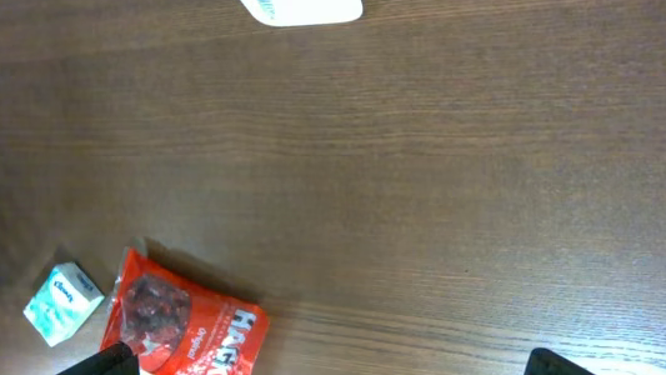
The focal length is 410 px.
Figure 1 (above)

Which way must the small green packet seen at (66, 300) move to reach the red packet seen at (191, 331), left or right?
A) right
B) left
A
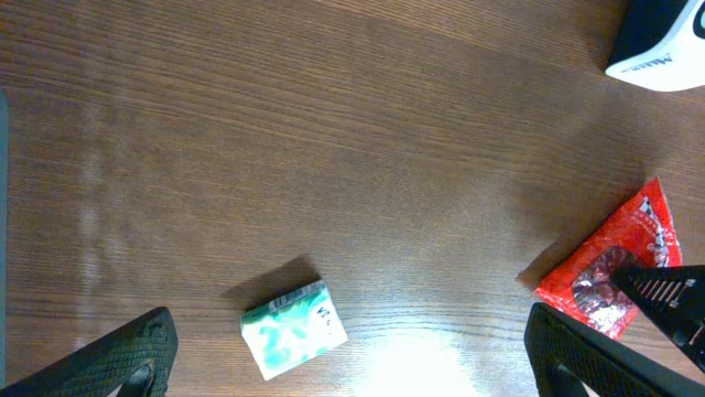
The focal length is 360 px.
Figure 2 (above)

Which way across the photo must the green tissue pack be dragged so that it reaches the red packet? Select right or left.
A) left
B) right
B
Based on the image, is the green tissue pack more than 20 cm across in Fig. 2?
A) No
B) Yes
A
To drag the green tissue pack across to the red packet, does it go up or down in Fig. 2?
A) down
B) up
B
